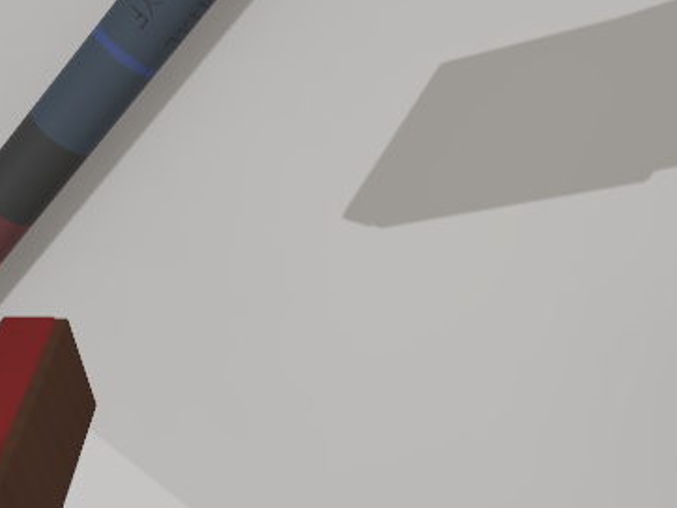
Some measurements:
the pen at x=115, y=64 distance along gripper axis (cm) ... 3.5
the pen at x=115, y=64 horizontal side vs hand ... left
